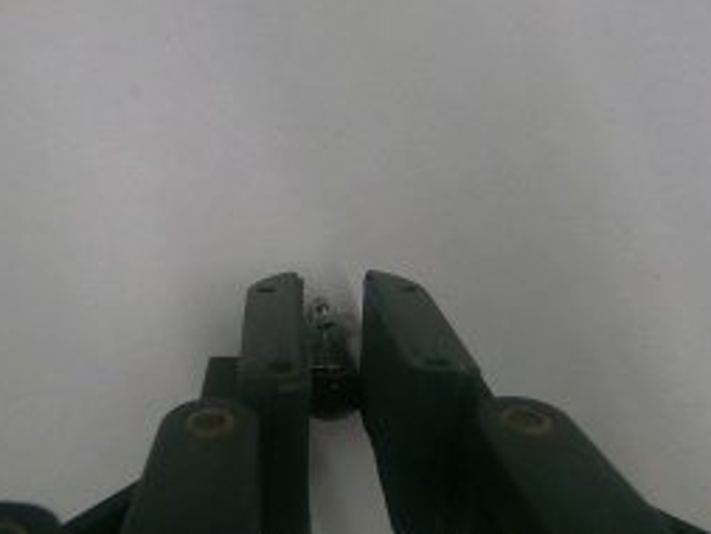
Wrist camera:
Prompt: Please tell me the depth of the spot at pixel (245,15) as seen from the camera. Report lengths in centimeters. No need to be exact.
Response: The spot at pixel (245,15) appears at a camera distance of 12 cm.

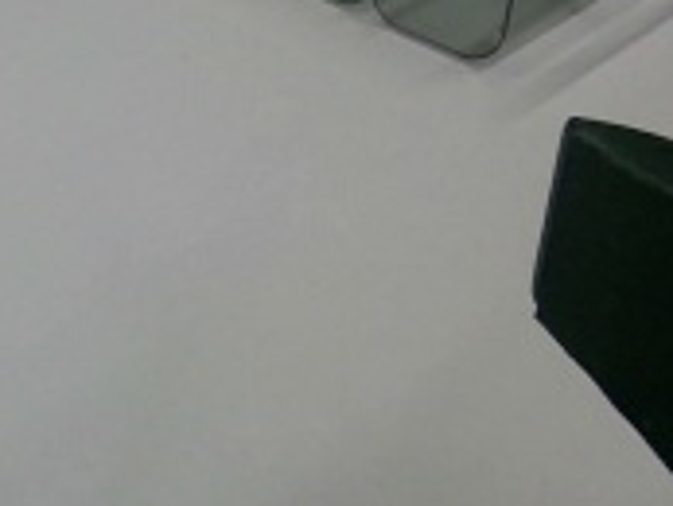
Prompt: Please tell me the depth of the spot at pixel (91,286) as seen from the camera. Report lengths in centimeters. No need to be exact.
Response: The spot at pixel (91,286) appears at a camera distance of 23 cm.

